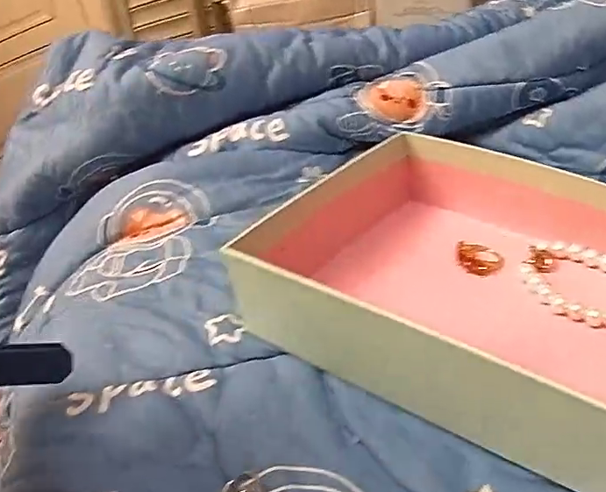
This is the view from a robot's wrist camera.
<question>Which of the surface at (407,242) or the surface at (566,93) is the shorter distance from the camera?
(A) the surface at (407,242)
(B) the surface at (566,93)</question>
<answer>A</answer>
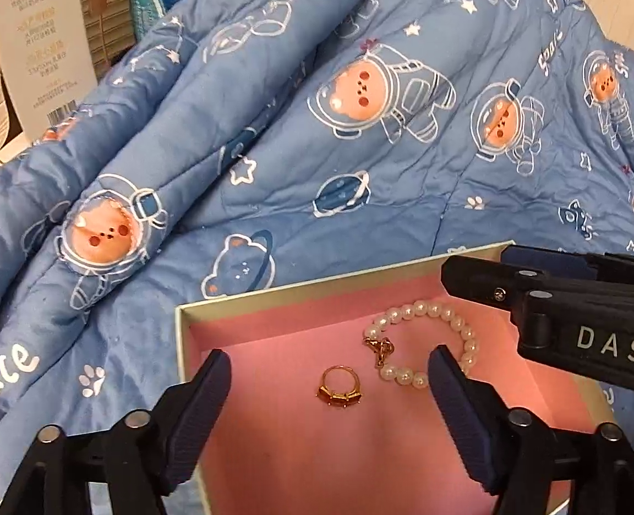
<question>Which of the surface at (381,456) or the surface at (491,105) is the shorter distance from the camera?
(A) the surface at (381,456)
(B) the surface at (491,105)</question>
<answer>A</answer>
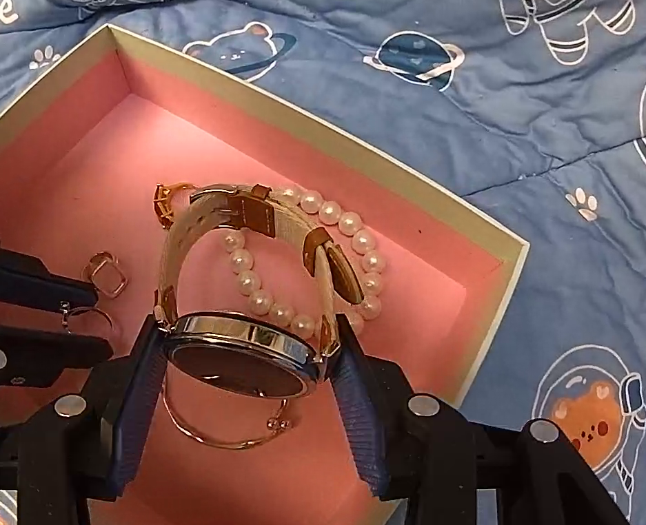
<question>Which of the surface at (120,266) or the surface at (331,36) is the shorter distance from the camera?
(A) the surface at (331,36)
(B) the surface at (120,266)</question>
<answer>B</answer>
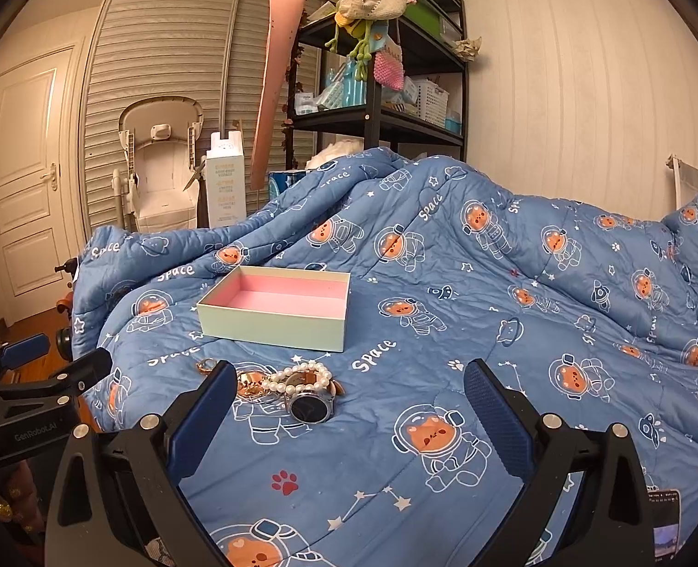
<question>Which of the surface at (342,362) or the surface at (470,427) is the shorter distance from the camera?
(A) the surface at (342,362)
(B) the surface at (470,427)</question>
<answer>B</answer>
